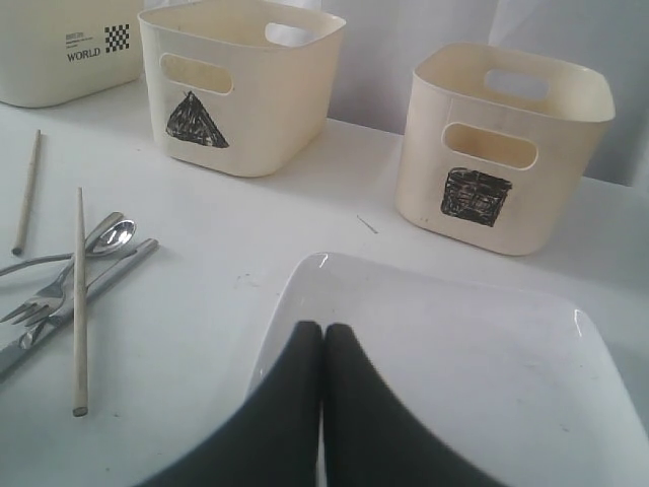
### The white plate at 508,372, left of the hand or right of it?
Right

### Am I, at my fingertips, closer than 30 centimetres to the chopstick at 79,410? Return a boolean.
True

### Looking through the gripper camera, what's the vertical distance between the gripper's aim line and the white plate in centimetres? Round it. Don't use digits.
Fifteen centimetres down

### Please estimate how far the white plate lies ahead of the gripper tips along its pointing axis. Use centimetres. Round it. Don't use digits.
Nineteen centimetres

